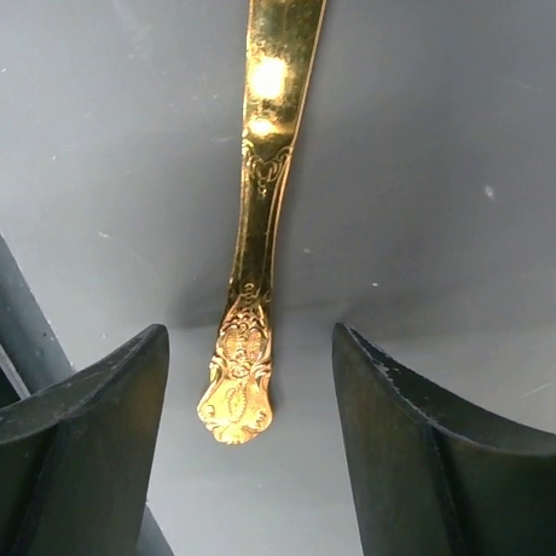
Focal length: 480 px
Input: The distance from the gripper fingertips to the ornate gold spoon is what? Say it as you would aloud.
Output: nine centimetres
